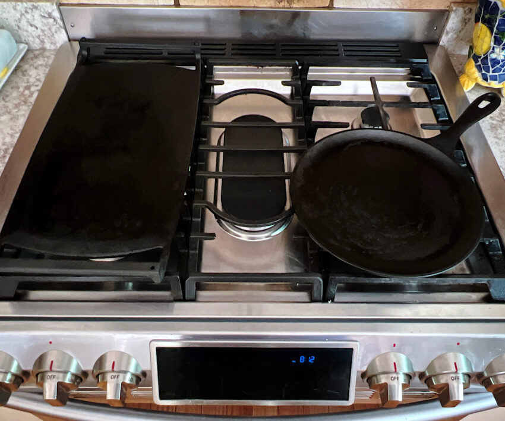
how wide would u say the gas burner located at (253, 189) is
(in inches)
Probably around 3.8 in.

How much jaw opening does the burner cap located at (372, 118) require? (in inches)
It measures about 1.8 in.

With the gripper opened to 20 in, will the cast iron skillet located at (391, 198) fit between the fingers? (Y/N)
Y

Give me a length estimate for the skillet handle located at (464, 123). (in inches)
5.0 in end to end.

Estimate how far from the lens the stainless steel panel located at (253, 22) is. (in inches)
It's about 50.3 in away.

Next: overall length of the stainless steel panel located at (253, 22). (in inches)
I make the stainless steel panel located at (253, 22) about 28.1 in.

